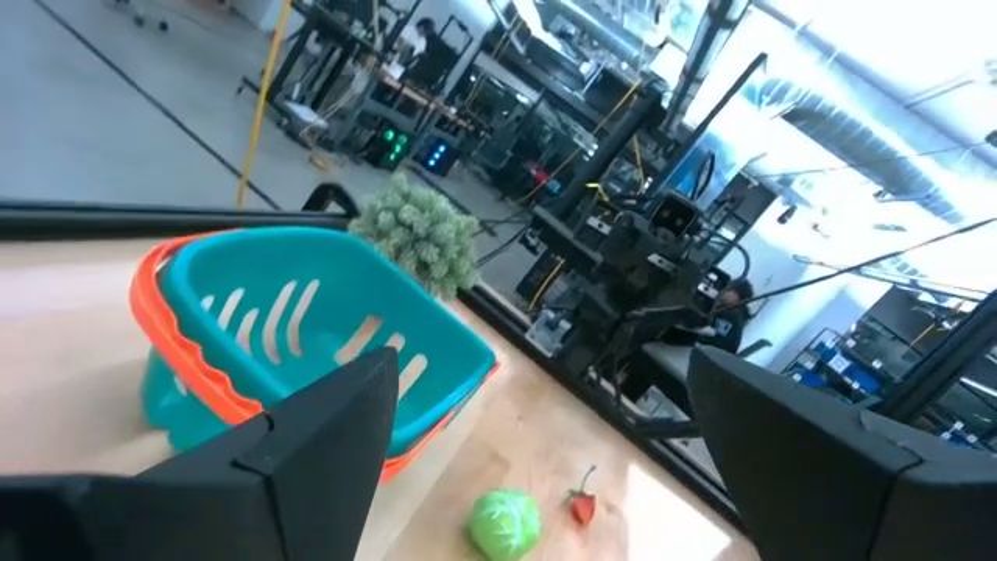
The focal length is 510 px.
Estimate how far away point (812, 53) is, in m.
3.530
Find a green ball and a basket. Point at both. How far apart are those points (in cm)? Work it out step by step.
Green ball: pixel (503, 524), depth ≈ 34.0 cm
Basket: pixel (265, 303), depth ≈ 35.8 cm
Difference across the image ≈ 22.6 cm
Depth difference = 35.8 - 34.0 = 1.8 cm
Straight-line distance = √(difference across the image² + depth difference²) = √(22.6² + 1.8²) = 22.7 cm
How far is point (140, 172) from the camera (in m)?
2.132
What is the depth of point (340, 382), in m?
0.086
